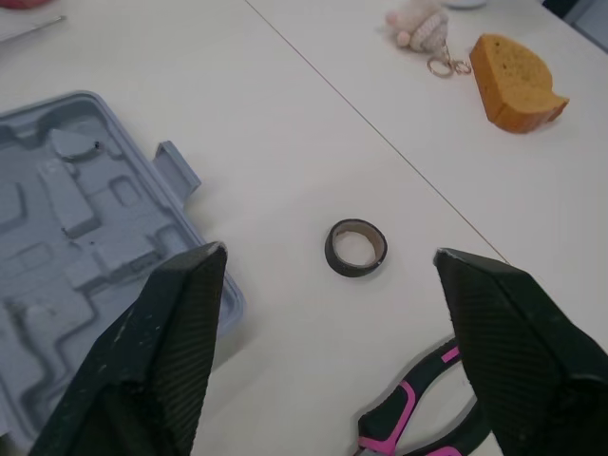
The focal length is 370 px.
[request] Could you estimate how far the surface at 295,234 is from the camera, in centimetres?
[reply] 27.0
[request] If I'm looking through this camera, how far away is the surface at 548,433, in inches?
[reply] 2.4
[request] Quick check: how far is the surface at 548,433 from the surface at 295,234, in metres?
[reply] 0.216
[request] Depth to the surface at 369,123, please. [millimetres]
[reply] 347
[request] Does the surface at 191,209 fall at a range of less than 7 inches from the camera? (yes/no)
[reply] No
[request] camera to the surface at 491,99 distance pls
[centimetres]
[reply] 37.3
